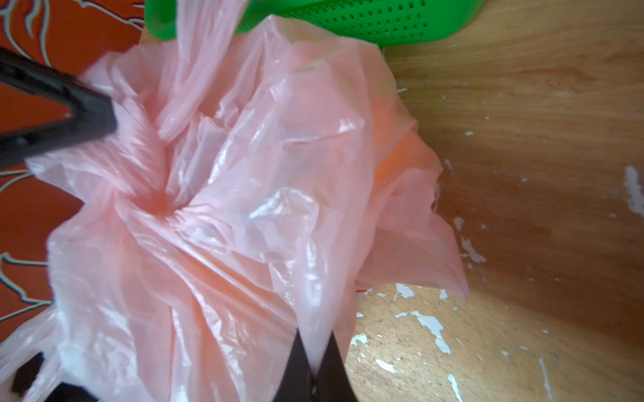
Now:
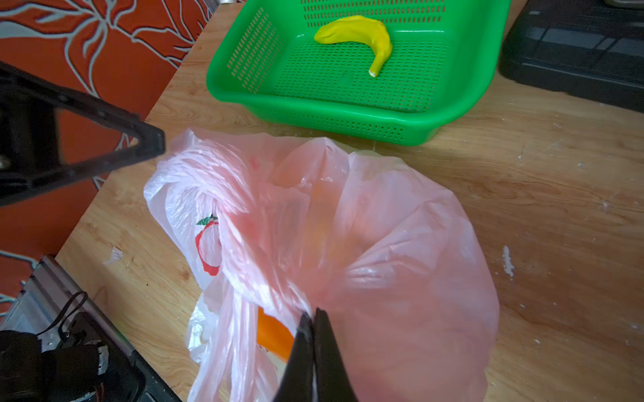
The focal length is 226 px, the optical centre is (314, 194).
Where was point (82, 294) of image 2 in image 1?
hidden
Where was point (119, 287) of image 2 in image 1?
hidden
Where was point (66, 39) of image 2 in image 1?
[3, 17]
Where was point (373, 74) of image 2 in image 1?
out of view
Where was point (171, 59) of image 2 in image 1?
[134, 20]
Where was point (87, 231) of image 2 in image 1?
hidden
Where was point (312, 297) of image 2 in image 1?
moved
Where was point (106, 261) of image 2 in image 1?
hidden
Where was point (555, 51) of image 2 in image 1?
out of view
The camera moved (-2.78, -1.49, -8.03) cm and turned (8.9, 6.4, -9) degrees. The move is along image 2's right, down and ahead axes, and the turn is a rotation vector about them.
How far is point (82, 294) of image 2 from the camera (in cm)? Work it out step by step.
Match in image 1: hidden, so can't triangulate
Estimated depth ≈ 40.7 cm
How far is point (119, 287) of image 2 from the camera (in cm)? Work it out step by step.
Match in image 1: hidden, so can't triangulate
Estimated depth ≈ 38.3 cm
